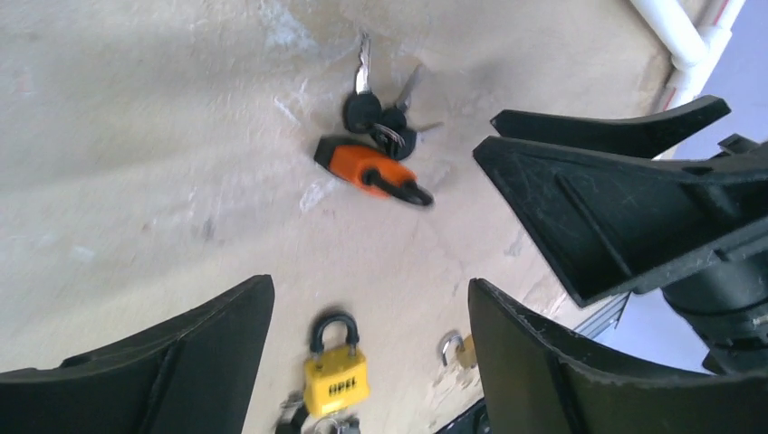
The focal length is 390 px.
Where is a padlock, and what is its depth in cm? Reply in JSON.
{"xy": [337, 389], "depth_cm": 28.3}
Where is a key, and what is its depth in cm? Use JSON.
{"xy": [360, 104], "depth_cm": 21.9}
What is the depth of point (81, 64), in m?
0.15
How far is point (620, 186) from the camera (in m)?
0.15
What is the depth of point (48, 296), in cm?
17.3
